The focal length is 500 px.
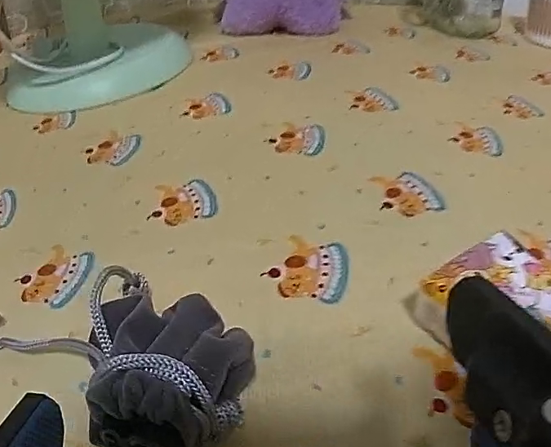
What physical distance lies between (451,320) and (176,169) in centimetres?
21.4

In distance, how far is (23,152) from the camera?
31.6 centimetres

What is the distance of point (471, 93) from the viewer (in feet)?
1.198

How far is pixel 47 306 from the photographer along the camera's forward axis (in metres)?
0.204

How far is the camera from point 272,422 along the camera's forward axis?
16.1cm

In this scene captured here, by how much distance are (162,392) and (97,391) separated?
20mm

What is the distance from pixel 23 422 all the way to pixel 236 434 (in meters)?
0.084

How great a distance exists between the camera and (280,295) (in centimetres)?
20.7

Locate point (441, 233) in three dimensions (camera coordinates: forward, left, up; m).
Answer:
(0.235, -0.080, -0.004)

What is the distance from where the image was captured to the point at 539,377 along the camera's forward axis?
0.070m

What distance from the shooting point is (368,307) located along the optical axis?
0.657 ft

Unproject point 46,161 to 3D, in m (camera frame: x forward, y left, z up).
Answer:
(0.303, 0.149, 0.042)

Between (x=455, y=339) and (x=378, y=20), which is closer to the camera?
(x=455, y=339)

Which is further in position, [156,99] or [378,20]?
[378,20]

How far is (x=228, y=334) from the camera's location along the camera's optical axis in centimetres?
16.2

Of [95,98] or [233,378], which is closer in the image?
[233,378]

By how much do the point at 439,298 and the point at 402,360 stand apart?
0.090 feet
